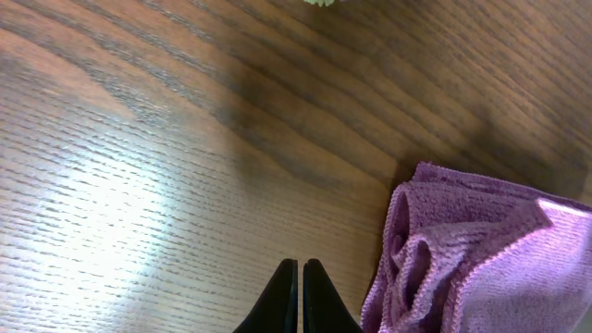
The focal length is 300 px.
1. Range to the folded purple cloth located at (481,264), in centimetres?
Estimated at 12.3 cm.
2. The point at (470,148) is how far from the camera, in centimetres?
The point at (470,148) sits about 18.0 cm away.
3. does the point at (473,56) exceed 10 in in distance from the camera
no
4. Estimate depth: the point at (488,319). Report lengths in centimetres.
It's roughly 13.5 cm from the lens.
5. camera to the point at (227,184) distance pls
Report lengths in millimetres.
150 mm, roughly.
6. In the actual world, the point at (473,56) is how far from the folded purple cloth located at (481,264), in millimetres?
I'd say 111 mm.
